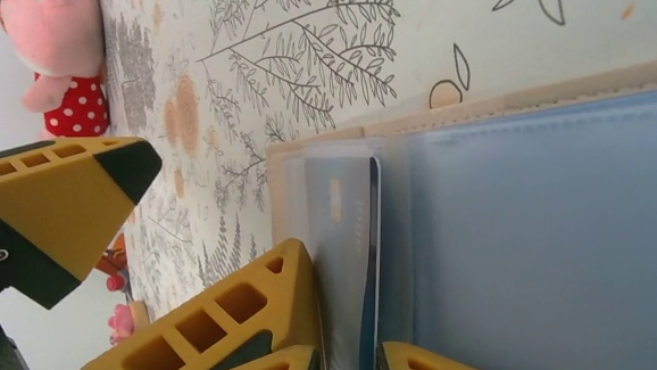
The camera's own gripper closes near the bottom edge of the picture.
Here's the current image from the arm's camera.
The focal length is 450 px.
Estimate the left/right move needed to align the gripper with the card holder at (549,249). (in cm) Tell me briefly.
For the card holder at (549,249): 3.5 centimeters to the right.
Which way and how far, on each of its three axes, should the hand travel to reach the credit card at (356,272) in cm? Answer in a sentence.
Head 0.2 centimeters to the right, 0.6 centimeters up and 2.5 centimeters forward.
Up or down, and how much, to bring the fingers in line with the card holder at (549,249) in the wrist camera picture in cm? Answer in a sentence.
Go 3.1 centimeters up.
